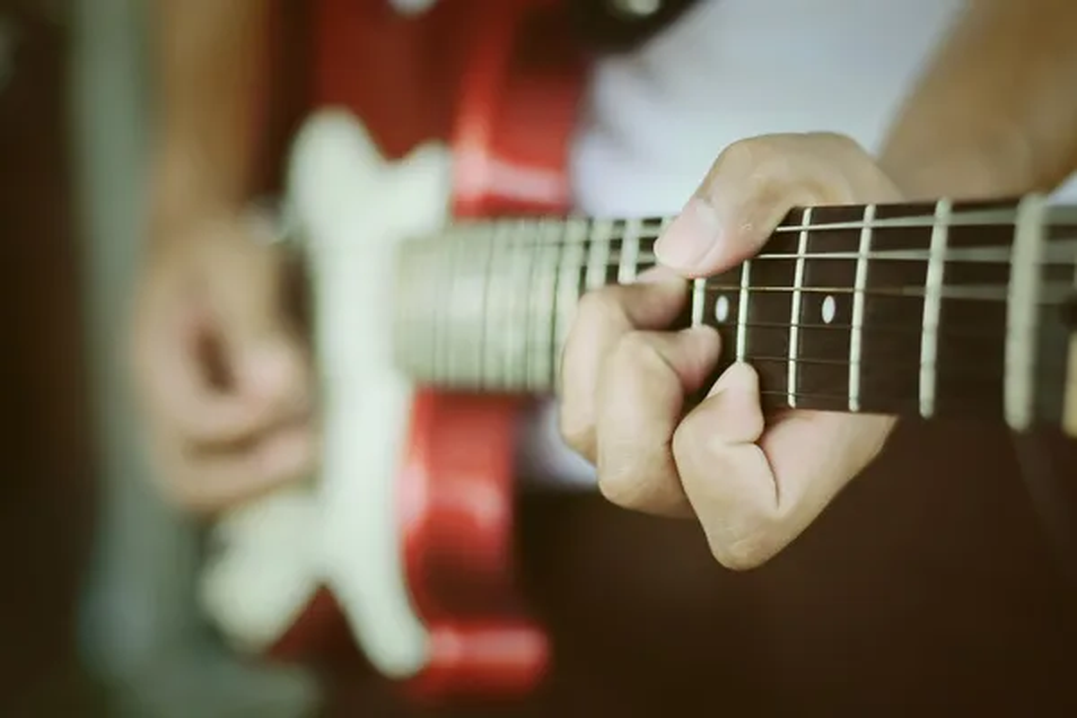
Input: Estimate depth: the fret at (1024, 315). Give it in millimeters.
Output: 295 mm or so.
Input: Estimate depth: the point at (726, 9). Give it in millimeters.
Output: 378 mm or so.
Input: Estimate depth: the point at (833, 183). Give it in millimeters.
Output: 340 mm or so.
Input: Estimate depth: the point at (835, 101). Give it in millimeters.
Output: 353 mm or so.
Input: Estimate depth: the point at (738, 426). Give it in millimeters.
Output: 342 mm or so.
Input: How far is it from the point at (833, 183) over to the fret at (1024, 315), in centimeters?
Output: 5.9 cm or so.
